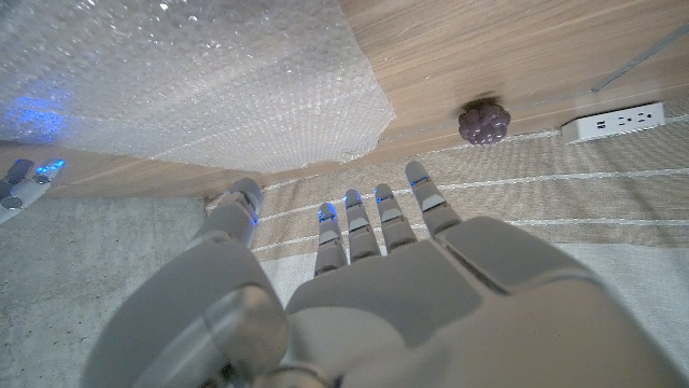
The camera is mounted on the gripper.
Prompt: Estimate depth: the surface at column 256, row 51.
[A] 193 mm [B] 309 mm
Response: [A] 193 mm

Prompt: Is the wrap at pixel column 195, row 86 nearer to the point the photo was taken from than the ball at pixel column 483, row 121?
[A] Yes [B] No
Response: [A] Yes

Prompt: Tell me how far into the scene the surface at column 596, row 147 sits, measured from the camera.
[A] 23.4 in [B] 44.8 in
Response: [A] 23.4 in

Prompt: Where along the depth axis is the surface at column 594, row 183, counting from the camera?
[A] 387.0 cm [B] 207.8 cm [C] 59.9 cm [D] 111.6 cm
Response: [C] 59.9 cm

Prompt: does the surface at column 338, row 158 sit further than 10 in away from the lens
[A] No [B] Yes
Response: [B] Yes

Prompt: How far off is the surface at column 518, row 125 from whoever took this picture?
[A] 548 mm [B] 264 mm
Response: [A] 548 mm

